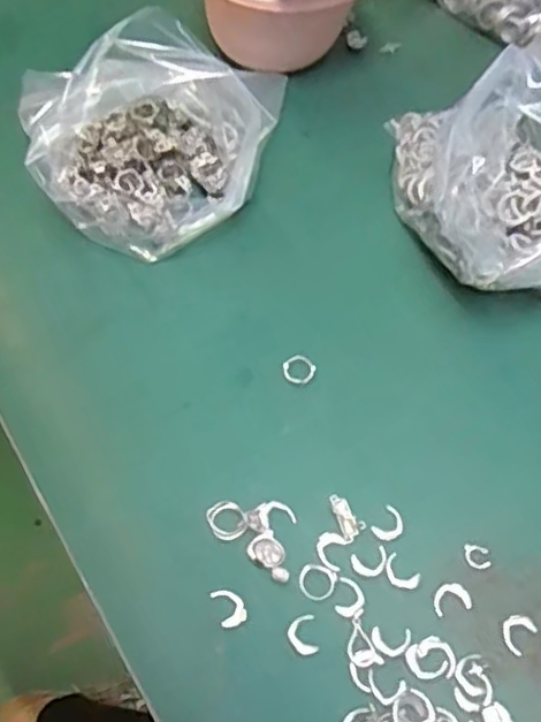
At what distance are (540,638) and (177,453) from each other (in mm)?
229

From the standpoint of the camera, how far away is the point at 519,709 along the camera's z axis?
0.409 metres

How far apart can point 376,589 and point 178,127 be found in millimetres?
387

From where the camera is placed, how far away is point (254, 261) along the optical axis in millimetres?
540

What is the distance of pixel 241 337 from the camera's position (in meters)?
0.510

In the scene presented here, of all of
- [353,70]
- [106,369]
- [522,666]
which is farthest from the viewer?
[353,70]

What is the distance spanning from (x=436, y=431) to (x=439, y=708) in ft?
0.548

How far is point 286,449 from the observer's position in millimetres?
476

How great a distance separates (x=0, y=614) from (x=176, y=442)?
804 millimetres

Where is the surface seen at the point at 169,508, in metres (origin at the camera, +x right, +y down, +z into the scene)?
(-0.063, 0.090, 0.442)

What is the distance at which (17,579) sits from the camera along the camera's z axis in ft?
3.654

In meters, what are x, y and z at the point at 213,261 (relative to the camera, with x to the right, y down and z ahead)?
(-0.044, -0.069, 0.537)

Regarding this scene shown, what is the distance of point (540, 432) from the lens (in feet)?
1.662

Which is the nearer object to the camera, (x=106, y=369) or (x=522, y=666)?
(x=522, y=666)

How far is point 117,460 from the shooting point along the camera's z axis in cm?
45.5

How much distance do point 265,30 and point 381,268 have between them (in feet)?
0.755

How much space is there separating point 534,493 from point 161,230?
302 mm

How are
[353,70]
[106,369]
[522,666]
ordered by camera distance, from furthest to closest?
1. [353,70]
2. [106,369]
3. [522,666]

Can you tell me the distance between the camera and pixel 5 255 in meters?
0.529

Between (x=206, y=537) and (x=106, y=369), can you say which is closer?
(x=206, y=537)

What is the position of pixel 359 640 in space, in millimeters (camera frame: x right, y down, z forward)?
(46, 155, 416)

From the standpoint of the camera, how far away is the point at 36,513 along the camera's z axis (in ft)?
3.740
